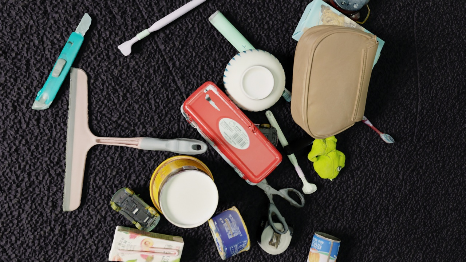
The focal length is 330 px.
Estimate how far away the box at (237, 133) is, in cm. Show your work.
Opposite edges: (192, 93), (269, 174)
Real size ≈ 20.3 cm
Size in the image = √((269 - 192)² + (174 - 93)²) = 112 px
Depth = focal length · real size / size in the image = 330 · 20.3 / 112 = 59.8 cm
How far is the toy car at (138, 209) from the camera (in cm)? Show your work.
Opposite edges: (114, 193), (156, 226)
Real size ≈ 9.3 cm
Size in the image = √((156 - 114)² + (226 - 193)²) = 53 px
Depth = focal length · real size / size in the image = 330 · 9.3 / 53 = 57.9 cm
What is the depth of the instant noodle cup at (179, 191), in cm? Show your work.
Opposite edges: (183, 155), (184, 228)
Real size ≈ 12.5 cm
Size in the image = √((184 - 183)² + (228 - 155)²) = 73 px
Depth = focal length · real size / size in the image = 330 · 12.5 / 73 = 56.5 cm
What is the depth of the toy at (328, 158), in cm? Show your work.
Opposite edges: (331, 136), (331, 180)
Real size ≈ 8.9 cm
Size in the image = 180 - 136 = 44 px
Depth = focal length · real size / size in the image = 330 · 8.9 / 44 = 66.8 cm
